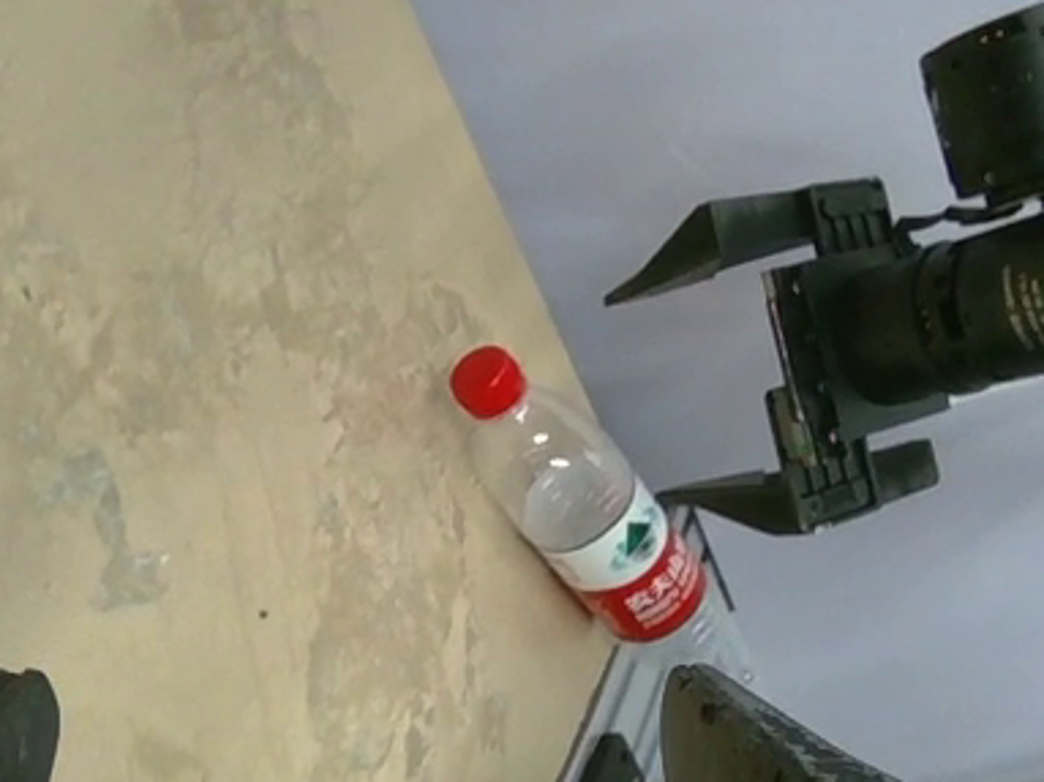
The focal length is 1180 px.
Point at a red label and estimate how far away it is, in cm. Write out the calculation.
Location: (639, 608)
Opposite edges: (609, 626), (699, 561)
Size in pixels = sqrt((699 - 609)^2 + (626 - 561)^2) = 111 px
True size ≈ 5.9 cm
Depth = focal length * true size / size in pixels = 1180 * 5.9 / 111 = 62.7 cm
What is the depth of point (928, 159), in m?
0.587
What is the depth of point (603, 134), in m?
0.645
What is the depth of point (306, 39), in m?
0.526
